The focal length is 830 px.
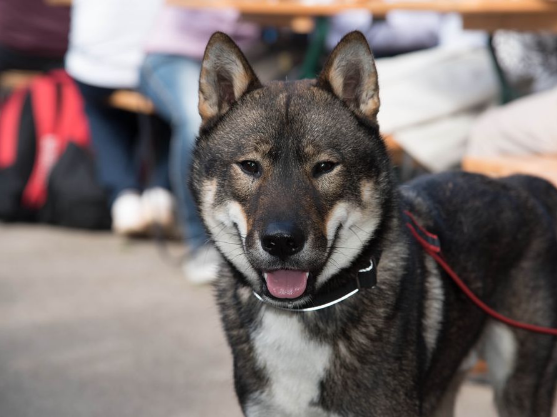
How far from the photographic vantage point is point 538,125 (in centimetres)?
387

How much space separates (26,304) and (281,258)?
3.25 metres

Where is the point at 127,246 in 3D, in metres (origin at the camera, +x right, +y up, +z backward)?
(-1.15, -0.29, -6.28)

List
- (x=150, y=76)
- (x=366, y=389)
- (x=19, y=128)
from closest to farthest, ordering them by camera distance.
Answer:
(x=366, y=389) < (x=150, y=76) < (x=19, y=128)

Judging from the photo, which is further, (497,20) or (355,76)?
(497,20)

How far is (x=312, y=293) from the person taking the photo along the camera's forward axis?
234cm

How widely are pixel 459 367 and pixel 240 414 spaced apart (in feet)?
3.79

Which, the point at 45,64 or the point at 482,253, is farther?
the point at 45,64

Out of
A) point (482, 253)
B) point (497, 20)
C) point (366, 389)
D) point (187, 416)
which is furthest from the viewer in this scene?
point (497, 20)

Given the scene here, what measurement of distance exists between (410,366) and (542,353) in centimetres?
67

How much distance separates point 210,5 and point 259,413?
3.35 metres

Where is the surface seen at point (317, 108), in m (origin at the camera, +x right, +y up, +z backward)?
(0.11, 0.29, -2.38)

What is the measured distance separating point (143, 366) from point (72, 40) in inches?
120

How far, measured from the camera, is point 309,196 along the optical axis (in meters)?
2.24

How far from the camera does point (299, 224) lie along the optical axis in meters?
2.16

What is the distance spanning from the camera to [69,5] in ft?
23.5

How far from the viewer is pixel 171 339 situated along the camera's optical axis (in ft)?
14.6

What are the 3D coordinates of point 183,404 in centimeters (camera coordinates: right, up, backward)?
(-42, -87, -367)

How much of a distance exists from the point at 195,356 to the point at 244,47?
2.55m

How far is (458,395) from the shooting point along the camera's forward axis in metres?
3.38

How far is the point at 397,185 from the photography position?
251 cm

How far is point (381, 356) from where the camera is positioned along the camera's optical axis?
7.59 ft

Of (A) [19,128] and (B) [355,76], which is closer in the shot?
(B) [355,76]
